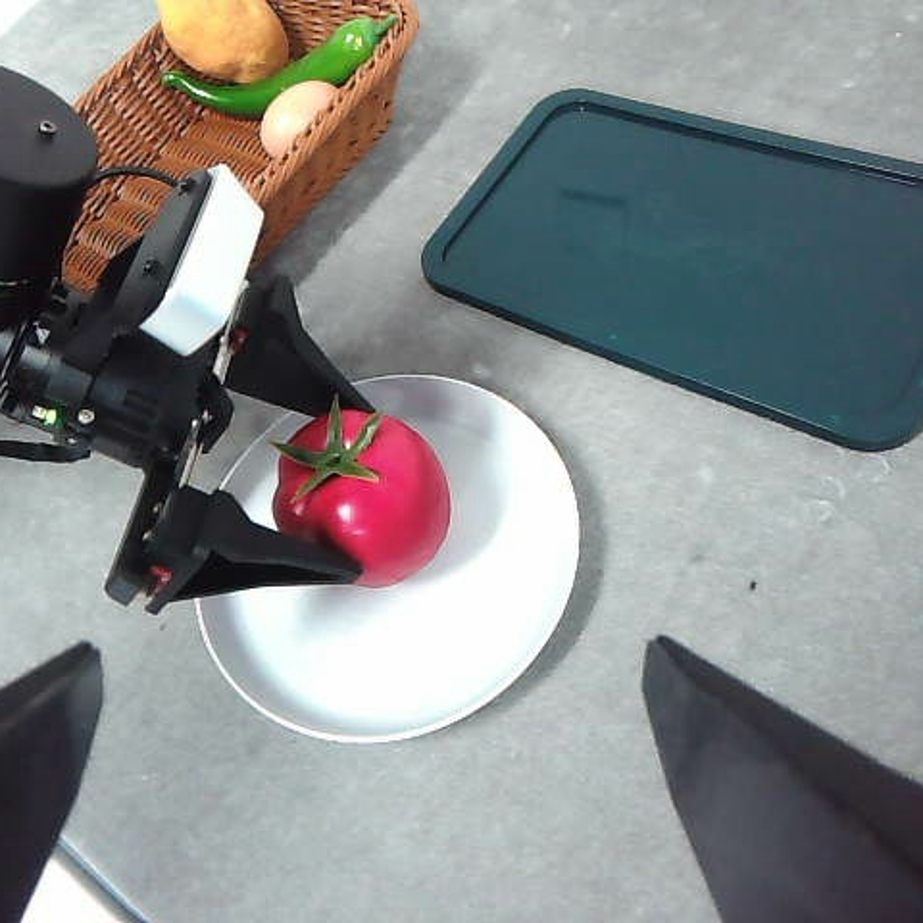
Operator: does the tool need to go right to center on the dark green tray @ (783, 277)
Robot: yes
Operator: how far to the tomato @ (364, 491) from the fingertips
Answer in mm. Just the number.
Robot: 236
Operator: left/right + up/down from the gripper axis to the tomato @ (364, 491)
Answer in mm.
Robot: left by 4, down by 70
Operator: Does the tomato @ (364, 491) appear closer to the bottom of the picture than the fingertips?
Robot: no
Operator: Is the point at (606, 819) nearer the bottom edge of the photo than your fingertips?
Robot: yes
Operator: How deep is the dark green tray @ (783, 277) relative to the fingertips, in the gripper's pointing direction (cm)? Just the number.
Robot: 32.8
